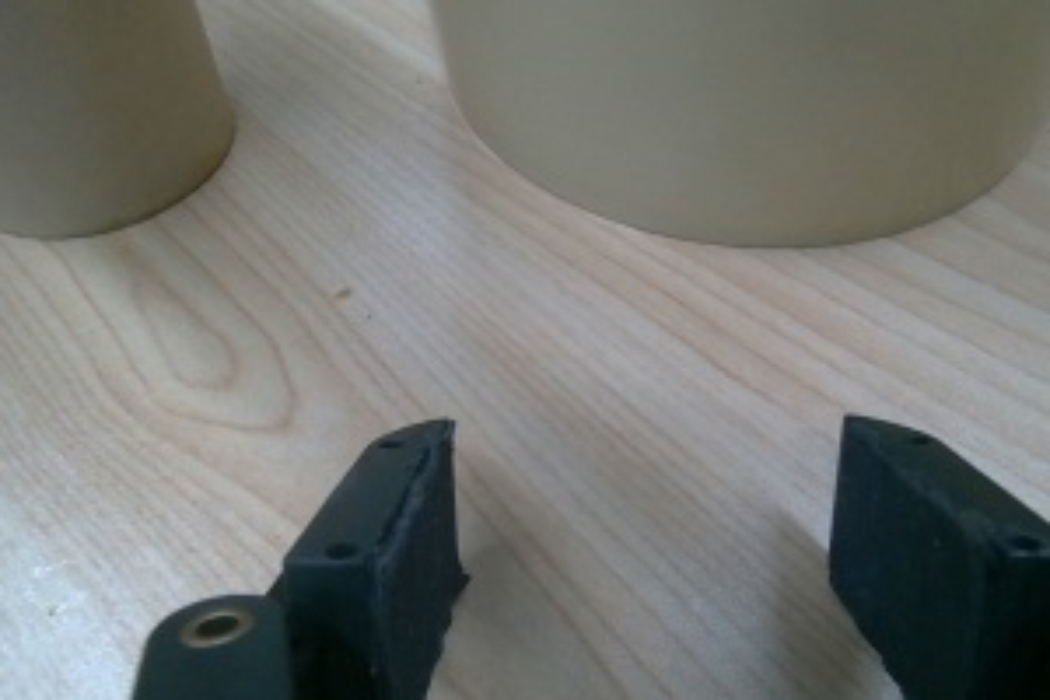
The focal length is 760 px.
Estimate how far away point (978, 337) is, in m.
0.13
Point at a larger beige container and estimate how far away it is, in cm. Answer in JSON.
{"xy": [729, 120], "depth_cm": 11.9}
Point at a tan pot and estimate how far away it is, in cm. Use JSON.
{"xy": [50, 99], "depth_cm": 11.9}
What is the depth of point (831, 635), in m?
0.10
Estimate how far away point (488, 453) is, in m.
0.12
